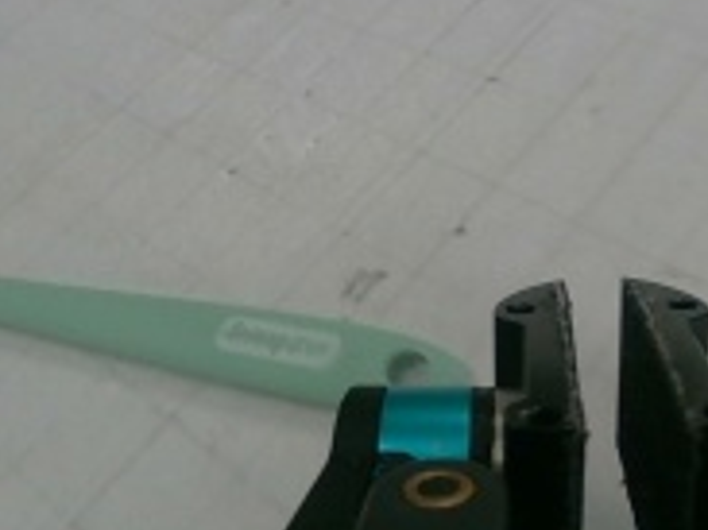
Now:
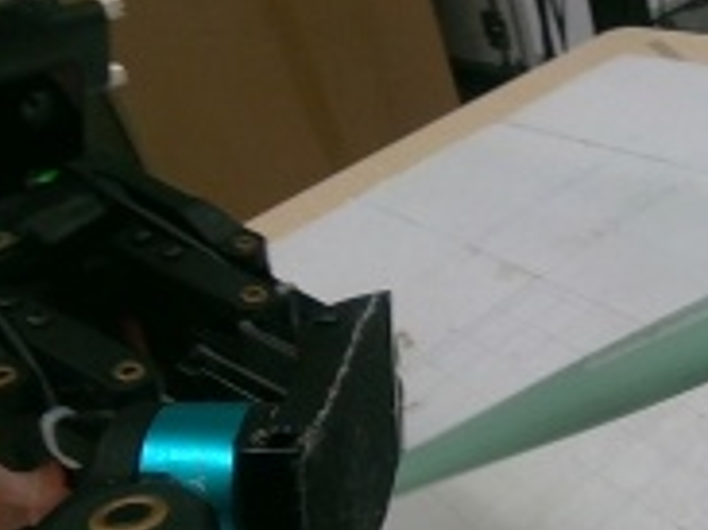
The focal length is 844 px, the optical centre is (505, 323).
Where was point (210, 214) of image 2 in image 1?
moved
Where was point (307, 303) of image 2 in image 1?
moved
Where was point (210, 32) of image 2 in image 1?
out of view
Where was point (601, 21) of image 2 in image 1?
out of view
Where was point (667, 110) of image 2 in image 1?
out of view
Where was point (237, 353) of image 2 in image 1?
out of view
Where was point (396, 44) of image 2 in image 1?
out of view
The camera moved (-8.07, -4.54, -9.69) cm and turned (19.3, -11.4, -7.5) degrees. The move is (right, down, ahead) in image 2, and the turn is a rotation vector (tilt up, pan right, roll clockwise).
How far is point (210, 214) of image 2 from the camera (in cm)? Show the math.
Same point in image 1: it moved, so can't triangulate
Depth by eye ≈ 20.0 cm
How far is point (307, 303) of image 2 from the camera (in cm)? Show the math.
Same point in image 1: it moved, so can't triangulate
Depth by eye ≈ 19.0 cm
